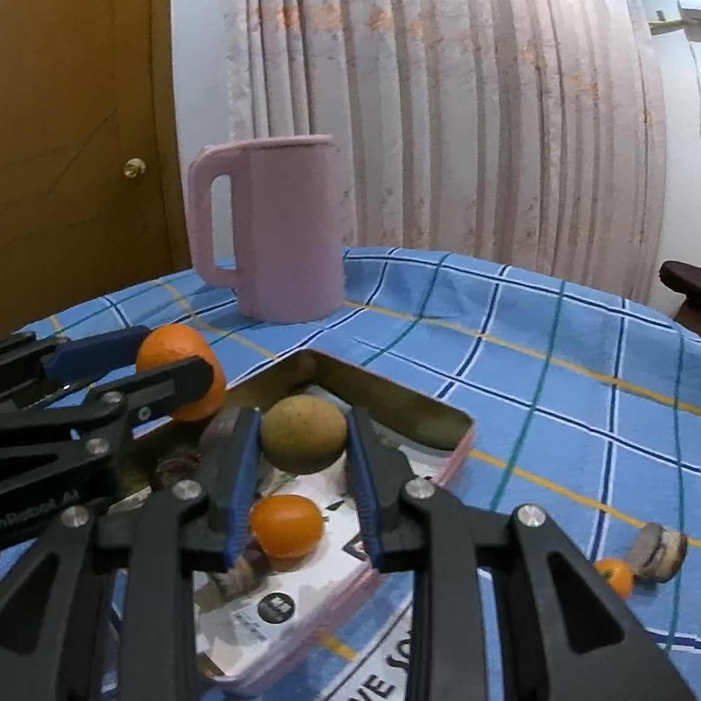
Input: If you guide a person sharing the camera's view toward the orange at (170, 344) by clock directions, with 12 straight ahead, is it closer to 9 o'clock or 3 o'clock?
Output: 9 o'clock.
Input: Trading the positions of the greenish fruit at (302, 432) and the orange at (170, 344), which of them, the orange at (170, 344) or the greenish fruit at (302, 432), moves to the left?
Output: The greenish fruit.
